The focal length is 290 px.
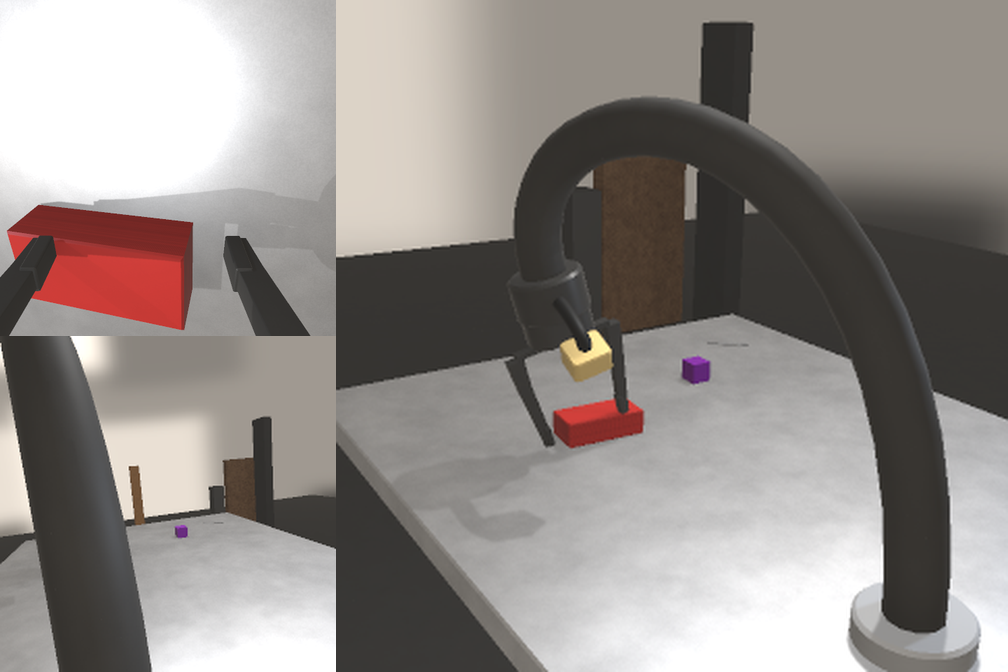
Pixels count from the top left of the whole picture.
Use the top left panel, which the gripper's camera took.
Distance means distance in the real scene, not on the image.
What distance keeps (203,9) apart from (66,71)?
6.4cm

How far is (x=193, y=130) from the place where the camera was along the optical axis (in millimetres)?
127

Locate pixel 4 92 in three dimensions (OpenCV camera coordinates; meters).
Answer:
(-0.080, -0.037, 0.141)

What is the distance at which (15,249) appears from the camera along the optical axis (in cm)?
14.2

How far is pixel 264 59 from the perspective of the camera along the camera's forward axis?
0.361ft

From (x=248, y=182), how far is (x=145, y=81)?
6.2 cm

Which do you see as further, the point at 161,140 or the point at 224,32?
the point at 161,140

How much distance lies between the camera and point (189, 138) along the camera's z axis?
129mm

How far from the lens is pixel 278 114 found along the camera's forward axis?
117mm

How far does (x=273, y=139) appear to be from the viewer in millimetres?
121

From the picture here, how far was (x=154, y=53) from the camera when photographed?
4.63 inches

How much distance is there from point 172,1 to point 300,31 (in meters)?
0.05

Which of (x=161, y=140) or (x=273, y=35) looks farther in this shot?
(x=161, y=140)

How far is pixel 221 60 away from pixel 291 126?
3.8cm

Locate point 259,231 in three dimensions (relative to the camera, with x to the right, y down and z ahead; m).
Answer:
(0.043, 0.030, 0.139)

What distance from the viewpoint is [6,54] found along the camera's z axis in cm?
13.2

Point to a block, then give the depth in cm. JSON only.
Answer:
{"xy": [114, 262], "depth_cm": 13.0}
